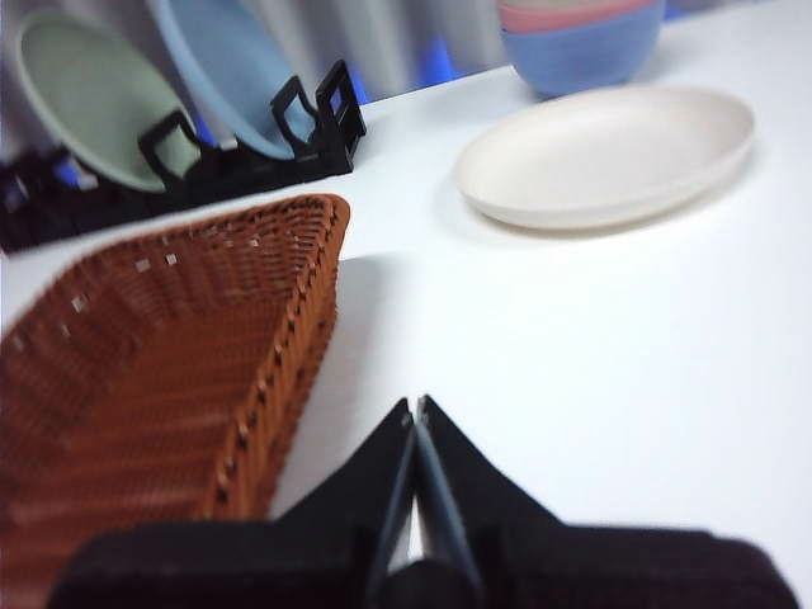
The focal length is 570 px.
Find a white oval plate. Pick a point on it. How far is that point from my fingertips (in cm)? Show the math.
Where the fingertips would meet: at (420, 440), depth ~ 12.3 cm
White oval plate: at (608, 155), depth ~ 43.6 cm
Forward = object depth - fingertip depth = 43.6 - 12.3 = 31.3 cm
Right of the fingertips ~ 14.5 cm
Down from the fingertips ~ -14.2 cm
Total distance = sqrt(forward**2 + right**2 + down**2) = sqrt(31.3**2 + 14.5**2 + (-14.2)**2) = 37.3 cm
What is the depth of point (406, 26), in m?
0.729
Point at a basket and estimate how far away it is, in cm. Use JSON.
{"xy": [154, 368], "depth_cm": 36.4}
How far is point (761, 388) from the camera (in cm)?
23.7
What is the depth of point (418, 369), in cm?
30.4
